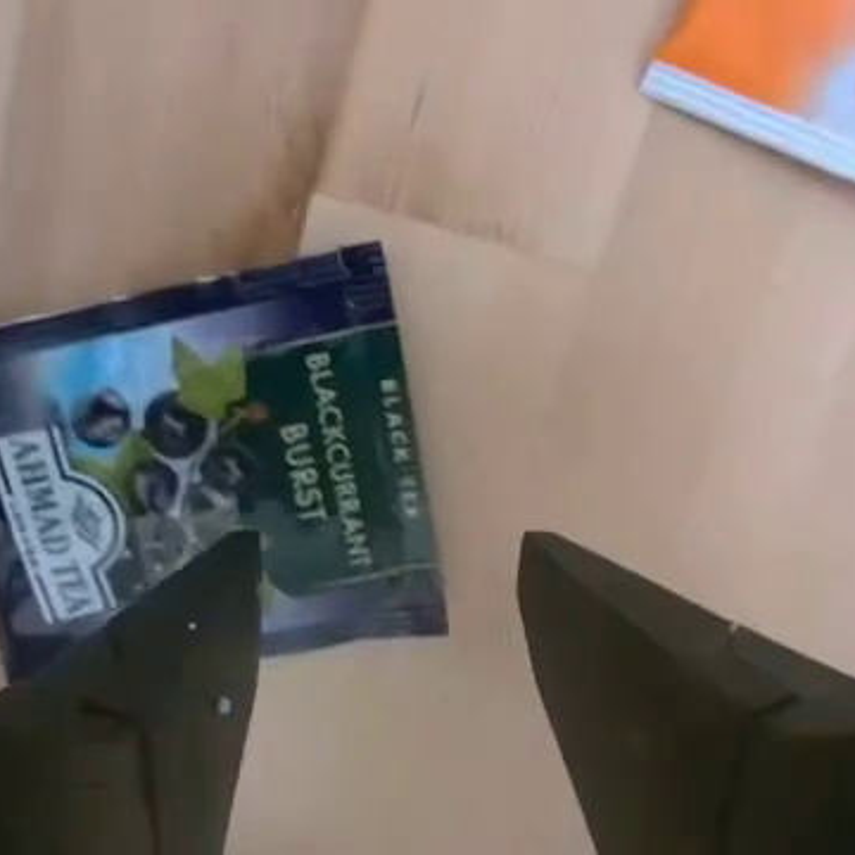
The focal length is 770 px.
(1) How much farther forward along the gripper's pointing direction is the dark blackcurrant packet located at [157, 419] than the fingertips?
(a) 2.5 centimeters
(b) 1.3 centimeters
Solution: (b)
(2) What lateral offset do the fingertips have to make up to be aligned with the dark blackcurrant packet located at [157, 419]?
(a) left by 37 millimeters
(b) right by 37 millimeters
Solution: (a)
